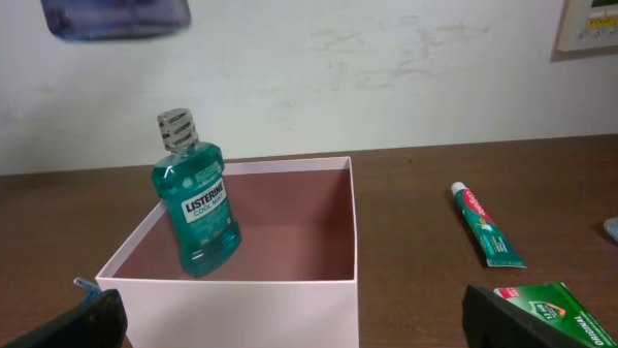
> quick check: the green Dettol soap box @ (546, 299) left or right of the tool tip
right
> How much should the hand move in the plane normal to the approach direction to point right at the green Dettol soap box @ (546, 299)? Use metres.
right: 0.200 metres and down: 0.115 metres
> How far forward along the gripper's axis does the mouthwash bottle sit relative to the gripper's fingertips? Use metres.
0.219 metres
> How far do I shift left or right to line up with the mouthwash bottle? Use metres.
left: 0.093 metres
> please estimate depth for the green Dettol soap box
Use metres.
0.255 metres
